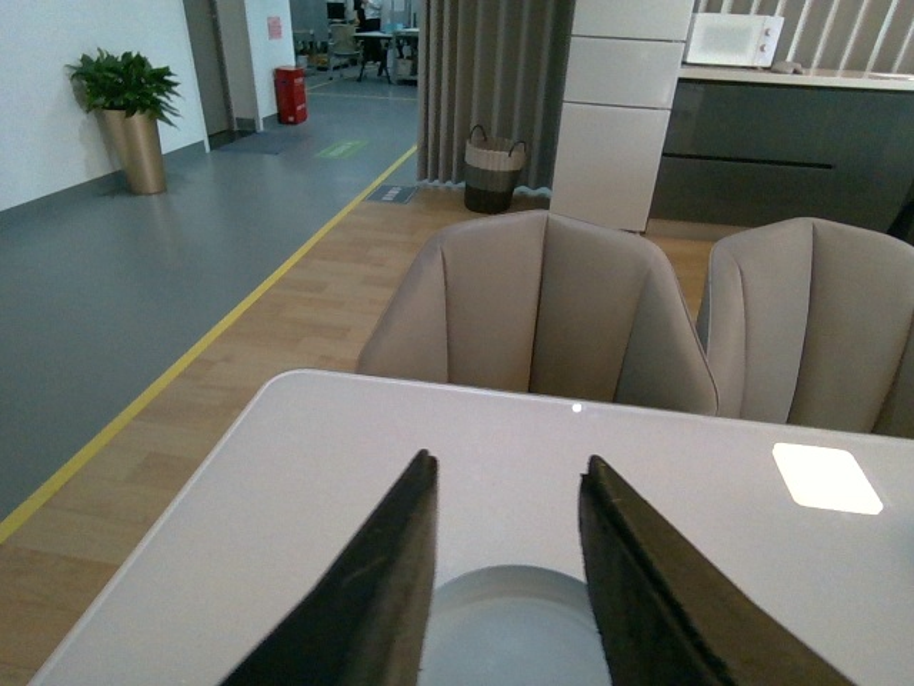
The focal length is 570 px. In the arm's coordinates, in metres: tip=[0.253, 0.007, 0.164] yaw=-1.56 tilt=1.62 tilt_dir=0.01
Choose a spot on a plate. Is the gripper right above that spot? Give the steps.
Plate: at (507, 629)
Spot straight below the gripper: below the picture
Error right in the picture ≈ 0.043 m
Error up in the picture ≈ 0.211 m
Picture right, in the arm's axes = (cos(yaw), sin(yaw)) = (cos(-1.56), sin(-1.56)) = (0.011, -1.000)
Picture up, in the arm's axes = (-sin(yaw), cos(yaw)) = (1.000, 0.011)
Move = error right × picture right + error up × picture up = 0.043 × (0.011, -1.000) + 0.211 × (1.000, 0.011) = (0.211, -0.041) m
Goal = tip + move = (0.253, 0.007) + (0.211, -0.041) = (0.464, -0.034) m
Distance to move = √(0.211² + (-0.041)²) = 0.215 m
Lined up (within 0.02 m)? 0.215 ≥ 0.02, so no
